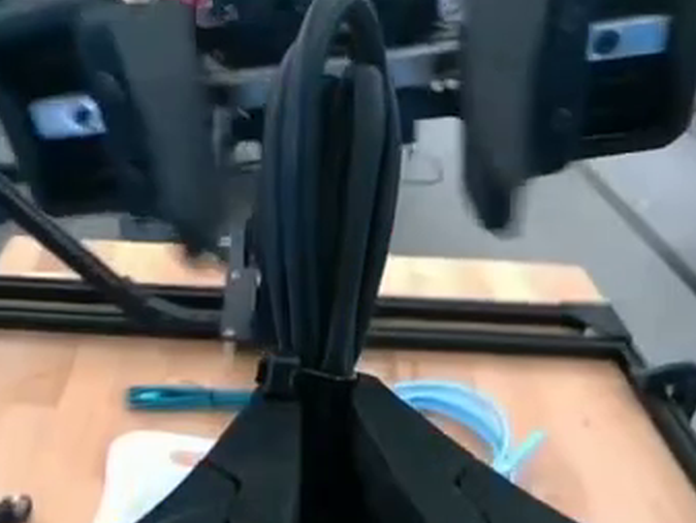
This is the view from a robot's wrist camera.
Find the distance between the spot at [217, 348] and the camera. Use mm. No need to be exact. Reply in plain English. The spot at [217, 348] is at a depth of 690 millimeters.
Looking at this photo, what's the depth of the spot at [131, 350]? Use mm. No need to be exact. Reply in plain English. The estimated depth of the spot at [131, 350] from the camera is 669 millimeters.
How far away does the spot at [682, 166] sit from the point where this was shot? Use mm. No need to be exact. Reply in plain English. The distance between the camera and the spot at [682, 166] comes out to 3658 millimeters.
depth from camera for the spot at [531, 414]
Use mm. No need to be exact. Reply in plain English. From the viewpoint of this photo, the spot at [531, 414] is 672 millimeters away.
